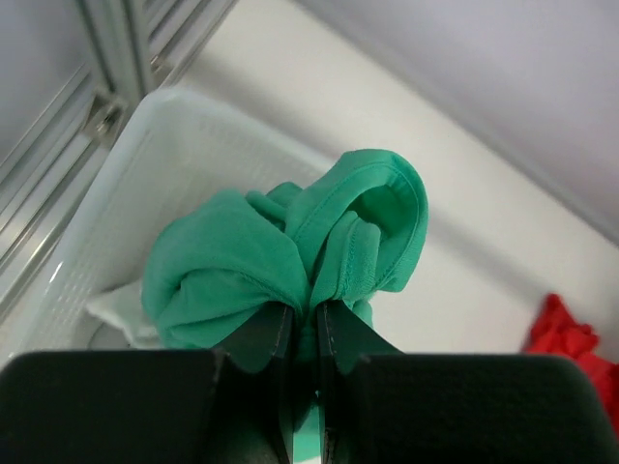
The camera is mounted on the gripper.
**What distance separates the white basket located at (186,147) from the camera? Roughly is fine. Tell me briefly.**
0.42 meters.

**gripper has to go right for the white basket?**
Nope

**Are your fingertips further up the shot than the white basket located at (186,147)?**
Nope.

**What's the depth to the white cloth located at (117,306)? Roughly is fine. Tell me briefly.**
Its depth is about 0.36 meters.

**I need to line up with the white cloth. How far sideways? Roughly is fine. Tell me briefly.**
Roughly 0.19 meters to the left.

